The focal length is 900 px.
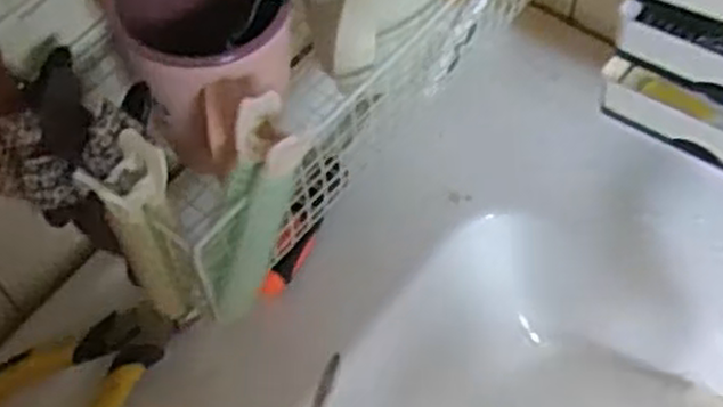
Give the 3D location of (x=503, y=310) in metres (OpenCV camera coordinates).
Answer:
(0.088, 0.067, 0.559)

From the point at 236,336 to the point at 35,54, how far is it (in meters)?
0.186

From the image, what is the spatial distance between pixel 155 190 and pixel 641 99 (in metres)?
0.266

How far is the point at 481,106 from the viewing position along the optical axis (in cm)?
55.1

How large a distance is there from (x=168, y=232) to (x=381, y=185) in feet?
0.586

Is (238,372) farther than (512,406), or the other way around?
(512,406)

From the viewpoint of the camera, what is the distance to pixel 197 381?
1.588ft

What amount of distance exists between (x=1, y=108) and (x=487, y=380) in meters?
0.328

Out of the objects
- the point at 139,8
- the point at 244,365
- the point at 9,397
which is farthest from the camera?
the point at 244,365

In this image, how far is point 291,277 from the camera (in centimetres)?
49.9

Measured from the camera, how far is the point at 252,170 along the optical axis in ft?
1.222

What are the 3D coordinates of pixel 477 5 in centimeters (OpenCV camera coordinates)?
(6.1, -10.6, 48.2)

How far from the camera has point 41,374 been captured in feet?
1.504

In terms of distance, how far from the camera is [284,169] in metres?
0.373

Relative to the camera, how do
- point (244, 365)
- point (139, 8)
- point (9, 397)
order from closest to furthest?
point (139, 8)
point (9, 397)
point (244, 365)

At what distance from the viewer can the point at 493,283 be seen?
0.555 meters

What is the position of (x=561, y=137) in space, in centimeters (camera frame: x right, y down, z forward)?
(12.7, -4.2, 57.4)

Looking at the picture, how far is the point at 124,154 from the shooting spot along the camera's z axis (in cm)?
36.6

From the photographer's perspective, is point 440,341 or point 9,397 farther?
point 440,341

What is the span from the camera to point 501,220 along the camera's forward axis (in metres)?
0.549

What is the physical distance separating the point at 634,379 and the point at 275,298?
0.233 m

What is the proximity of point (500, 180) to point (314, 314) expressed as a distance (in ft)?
0.464
